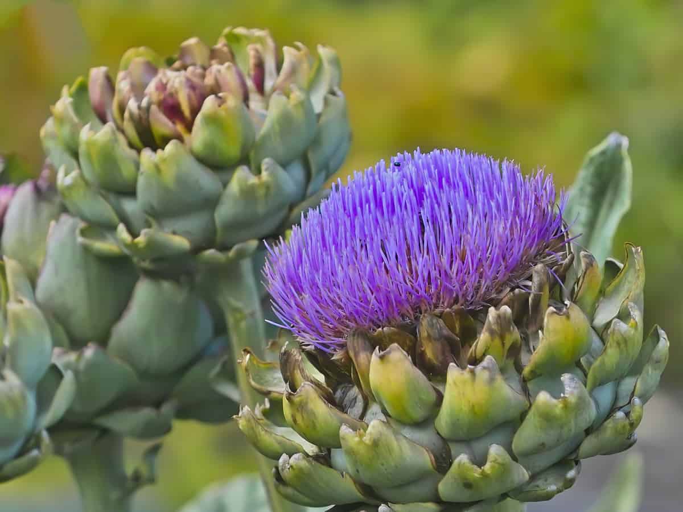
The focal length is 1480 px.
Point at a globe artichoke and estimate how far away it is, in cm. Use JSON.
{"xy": [199, 144], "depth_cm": 47.2}
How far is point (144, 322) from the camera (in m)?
0.517
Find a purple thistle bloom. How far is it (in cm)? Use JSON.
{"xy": [413, 243], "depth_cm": 43.0}
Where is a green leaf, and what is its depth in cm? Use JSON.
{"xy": [600, 195], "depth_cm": 52.9}
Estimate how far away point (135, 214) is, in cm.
48.3
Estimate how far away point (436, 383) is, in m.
0.421
